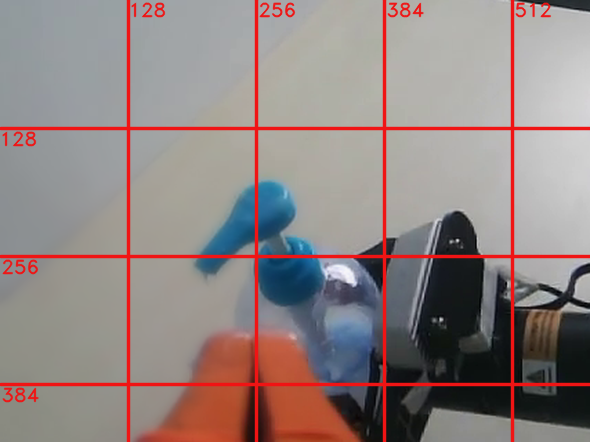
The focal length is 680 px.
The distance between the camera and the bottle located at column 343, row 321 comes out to 35.0 cm.
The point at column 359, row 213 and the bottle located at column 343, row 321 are 32.5 cm apart.
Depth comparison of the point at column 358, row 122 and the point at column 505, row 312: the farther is the point at column 358, row 122.
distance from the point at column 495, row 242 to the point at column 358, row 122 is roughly 22.3 cm
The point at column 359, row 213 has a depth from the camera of 66.7 cm.
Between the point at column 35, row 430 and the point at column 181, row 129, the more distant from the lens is the point at column 181, row 129.
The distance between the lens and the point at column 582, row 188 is 65.0 cm.
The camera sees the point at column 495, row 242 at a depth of 62.0 cm.
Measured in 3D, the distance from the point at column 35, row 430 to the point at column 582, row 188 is 52.6 cm.
